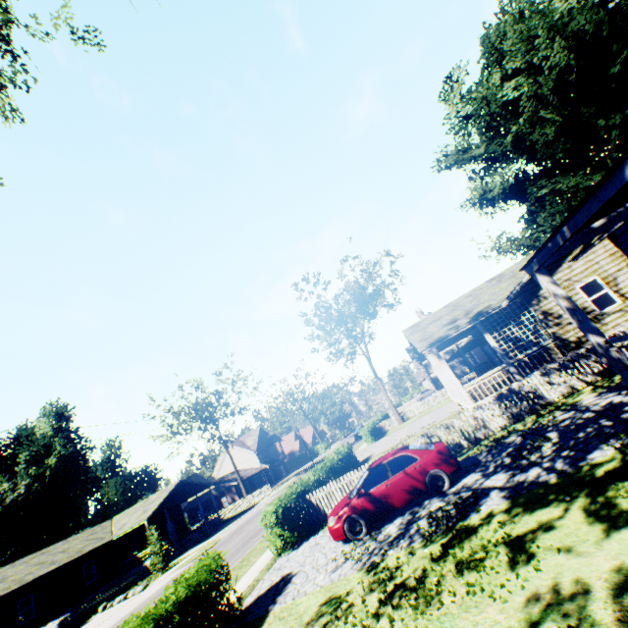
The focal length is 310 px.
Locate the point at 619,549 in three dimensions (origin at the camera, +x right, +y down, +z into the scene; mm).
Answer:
(4304, 3323, 4422)

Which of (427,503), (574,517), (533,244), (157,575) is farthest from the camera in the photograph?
(533,244)

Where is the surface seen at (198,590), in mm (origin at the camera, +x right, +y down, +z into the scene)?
(-3038, 7278, 8273)

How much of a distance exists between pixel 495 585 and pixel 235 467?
47.3 metres

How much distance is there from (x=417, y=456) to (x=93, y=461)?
8298cm

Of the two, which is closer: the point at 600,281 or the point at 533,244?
the point at 600,281

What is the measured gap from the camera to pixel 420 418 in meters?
33.6

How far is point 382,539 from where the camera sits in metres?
9.07

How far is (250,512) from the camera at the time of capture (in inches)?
1314

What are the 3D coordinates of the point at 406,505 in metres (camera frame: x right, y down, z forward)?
(3.13, 6.48, 10.60)

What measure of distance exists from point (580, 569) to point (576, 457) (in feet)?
13.2

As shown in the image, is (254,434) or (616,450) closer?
(616,450)

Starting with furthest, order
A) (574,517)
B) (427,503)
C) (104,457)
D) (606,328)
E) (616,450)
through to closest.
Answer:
(104,457)
(606,328)
(427,503)
(616,450)
(574,517)

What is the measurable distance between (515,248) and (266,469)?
59.4m

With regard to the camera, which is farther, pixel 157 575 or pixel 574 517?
pixel 157 575

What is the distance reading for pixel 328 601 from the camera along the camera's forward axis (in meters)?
7.33

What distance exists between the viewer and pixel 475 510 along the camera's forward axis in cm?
773

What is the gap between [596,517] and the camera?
17.3 ft

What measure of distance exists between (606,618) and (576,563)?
108 cm

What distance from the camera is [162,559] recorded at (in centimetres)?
2620

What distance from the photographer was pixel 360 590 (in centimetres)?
707

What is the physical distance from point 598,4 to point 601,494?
127 feet

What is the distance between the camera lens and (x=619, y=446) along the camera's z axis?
699 cm
